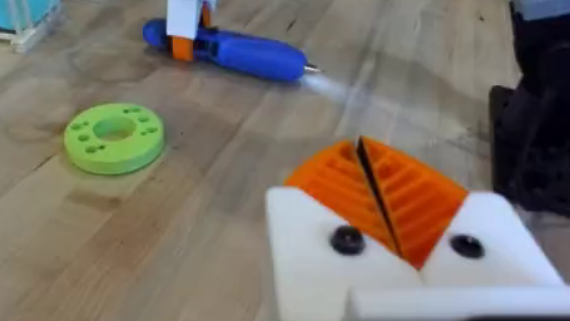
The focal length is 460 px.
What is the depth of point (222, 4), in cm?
73.4
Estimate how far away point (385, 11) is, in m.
0.756
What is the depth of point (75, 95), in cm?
50.1
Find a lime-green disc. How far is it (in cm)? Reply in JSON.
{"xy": [115, 132], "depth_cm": 44.2}
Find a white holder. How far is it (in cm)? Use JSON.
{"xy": [29, 33], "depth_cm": 57.7}
